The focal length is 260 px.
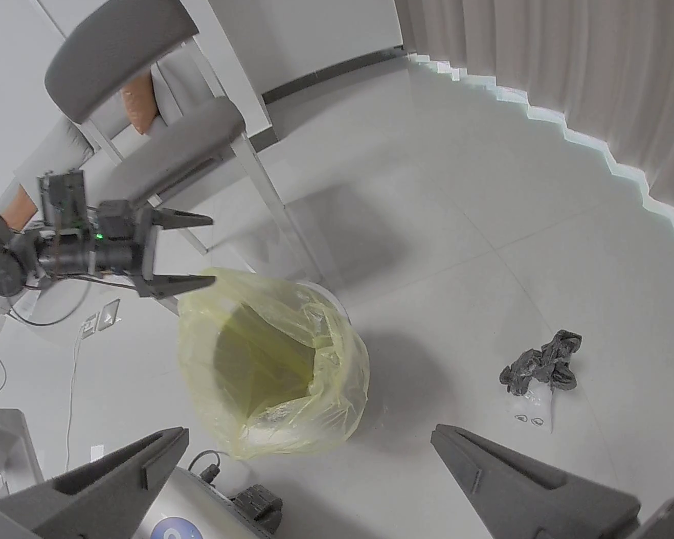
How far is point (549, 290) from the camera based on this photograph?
0.531 m

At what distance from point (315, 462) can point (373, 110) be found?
1.447m

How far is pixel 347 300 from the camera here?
2.140ft

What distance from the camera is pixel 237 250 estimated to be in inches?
34.42

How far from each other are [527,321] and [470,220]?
31.4 cm

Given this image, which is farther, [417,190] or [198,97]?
[198,97]

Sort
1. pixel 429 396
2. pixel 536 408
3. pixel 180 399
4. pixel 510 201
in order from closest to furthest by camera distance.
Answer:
1. pixel 536 408
2. pixel 429 396
3. pixel 180 399
4. pixel 510 201

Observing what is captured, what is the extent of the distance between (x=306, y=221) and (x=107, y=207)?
0.672 meters

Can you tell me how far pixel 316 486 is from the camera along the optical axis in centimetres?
41.7

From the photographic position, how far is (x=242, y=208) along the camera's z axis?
40.06 inches

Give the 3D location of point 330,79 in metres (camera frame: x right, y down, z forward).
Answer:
(-0.017, -1.393, 1.737)

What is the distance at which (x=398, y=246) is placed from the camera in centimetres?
71.1

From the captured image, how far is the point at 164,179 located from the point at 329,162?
0.779 meters

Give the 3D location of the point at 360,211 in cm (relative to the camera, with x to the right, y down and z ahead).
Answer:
(7.3, -17.9, 82.4)

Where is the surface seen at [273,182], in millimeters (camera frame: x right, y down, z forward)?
(-258, -364, 1066)

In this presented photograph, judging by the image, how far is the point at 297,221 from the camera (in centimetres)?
87.6

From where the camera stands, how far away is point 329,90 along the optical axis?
1.586m

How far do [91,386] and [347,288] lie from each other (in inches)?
40.64

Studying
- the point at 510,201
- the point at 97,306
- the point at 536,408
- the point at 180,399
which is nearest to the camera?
the point at 536,408

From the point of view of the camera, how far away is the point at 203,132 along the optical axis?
368mm

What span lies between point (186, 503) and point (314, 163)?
112.6 cm

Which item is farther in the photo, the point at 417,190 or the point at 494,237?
the point at 417,190

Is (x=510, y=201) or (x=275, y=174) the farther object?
(x=275, y=174)
